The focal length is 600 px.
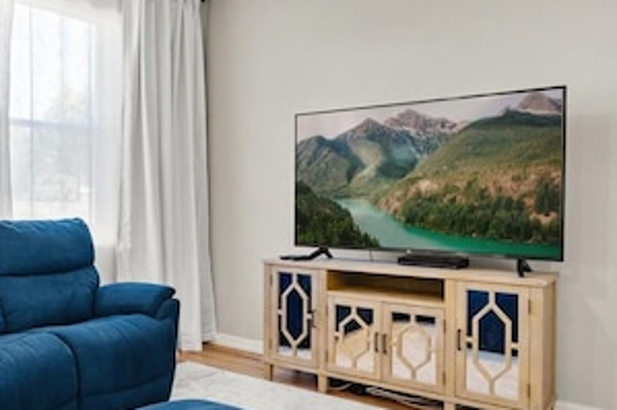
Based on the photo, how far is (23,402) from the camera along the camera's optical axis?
2125 millimetres

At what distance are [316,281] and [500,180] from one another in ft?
3.52

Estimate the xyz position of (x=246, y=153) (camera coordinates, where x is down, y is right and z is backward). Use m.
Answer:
(-0.38, -0.47, -4.40)

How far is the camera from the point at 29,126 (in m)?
3.33

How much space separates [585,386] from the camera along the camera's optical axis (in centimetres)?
329

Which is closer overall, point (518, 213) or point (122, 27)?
point (518, 213)

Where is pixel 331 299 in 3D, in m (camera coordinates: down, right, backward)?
(0.52, 0.10, -3.45)

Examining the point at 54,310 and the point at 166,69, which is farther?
the point at 166,69

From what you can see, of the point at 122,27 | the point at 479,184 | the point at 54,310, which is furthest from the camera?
the point at 122,27

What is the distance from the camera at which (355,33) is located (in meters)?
3.93

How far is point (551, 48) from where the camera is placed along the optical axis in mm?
3359

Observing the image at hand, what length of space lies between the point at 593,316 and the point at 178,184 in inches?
101

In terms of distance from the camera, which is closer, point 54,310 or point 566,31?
point 54,310

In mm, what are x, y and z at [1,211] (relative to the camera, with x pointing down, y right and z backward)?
(36, -1719, -3115)

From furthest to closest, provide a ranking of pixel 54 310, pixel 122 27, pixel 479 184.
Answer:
1. pixel 122 27
2. pixel 479 184
3. pixel 54 310

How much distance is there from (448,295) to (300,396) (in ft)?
3.11

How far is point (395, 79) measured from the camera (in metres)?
3.79

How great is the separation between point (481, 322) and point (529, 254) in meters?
0.40

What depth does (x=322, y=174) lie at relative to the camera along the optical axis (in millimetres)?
3766

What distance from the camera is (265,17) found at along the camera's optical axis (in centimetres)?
431

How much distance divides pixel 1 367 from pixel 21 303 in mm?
615

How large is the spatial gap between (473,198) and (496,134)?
1.10 feet

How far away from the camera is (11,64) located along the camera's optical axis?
3.19 metres
